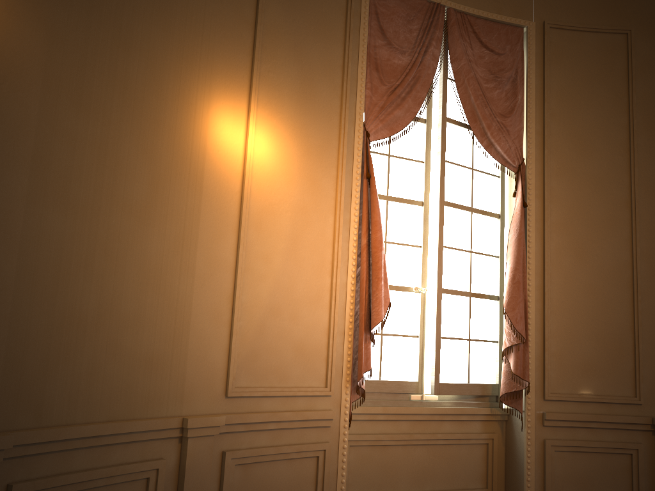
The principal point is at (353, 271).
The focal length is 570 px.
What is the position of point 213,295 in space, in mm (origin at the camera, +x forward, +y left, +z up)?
(2829, 697, -120)

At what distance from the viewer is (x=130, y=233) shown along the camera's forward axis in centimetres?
247

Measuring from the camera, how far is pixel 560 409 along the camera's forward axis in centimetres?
390

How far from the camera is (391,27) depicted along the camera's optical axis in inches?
151

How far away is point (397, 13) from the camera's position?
3818mm

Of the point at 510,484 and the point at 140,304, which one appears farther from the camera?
the point at 510,484

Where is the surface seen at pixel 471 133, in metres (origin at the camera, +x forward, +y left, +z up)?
(4.22, -0.88, 1.02)

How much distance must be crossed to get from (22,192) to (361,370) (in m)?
1.99

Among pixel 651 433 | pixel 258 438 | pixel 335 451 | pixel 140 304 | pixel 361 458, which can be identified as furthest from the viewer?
pixel 651 433

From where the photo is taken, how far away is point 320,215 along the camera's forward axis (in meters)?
3.37

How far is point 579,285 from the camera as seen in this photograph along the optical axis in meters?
4.05

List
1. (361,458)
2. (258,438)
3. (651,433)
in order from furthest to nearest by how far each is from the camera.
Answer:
1. (651,433)
2. (361,458)
3. (258,438)

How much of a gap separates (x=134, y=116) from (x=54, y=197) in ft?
1.83

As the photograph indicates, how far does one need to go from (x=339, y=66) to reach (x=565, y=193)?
1877 mm

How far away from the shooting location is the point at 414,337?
153 inches

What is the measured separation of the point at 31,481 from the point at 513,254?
10.1ft

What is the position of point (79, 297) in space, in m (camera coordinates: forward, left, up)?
(2.25, 1.09, -0.10)

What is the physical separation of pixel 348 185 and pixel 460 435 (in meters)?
1.88

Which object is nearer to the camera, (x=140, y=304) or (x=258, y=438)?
(x=140, y=304)

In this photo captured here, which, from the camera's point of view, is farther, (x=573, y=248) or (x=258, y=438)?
(x=573, y=248)

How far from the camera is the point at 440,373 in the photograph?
151 inches

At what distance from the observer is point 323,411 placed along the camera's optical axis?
3212 mm

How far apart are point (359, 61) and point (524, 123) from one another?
1.40 m
